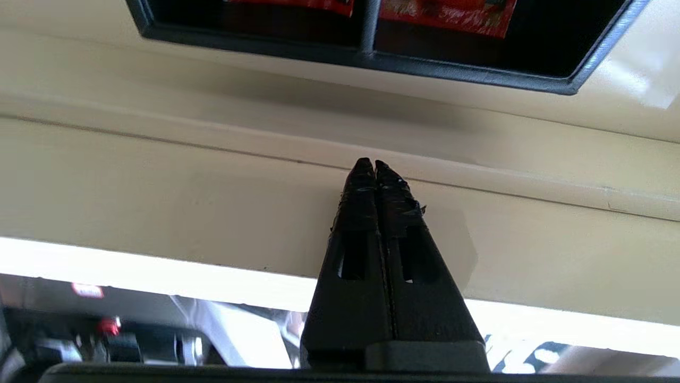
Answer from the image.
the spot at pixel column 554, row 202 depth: 17.1cm
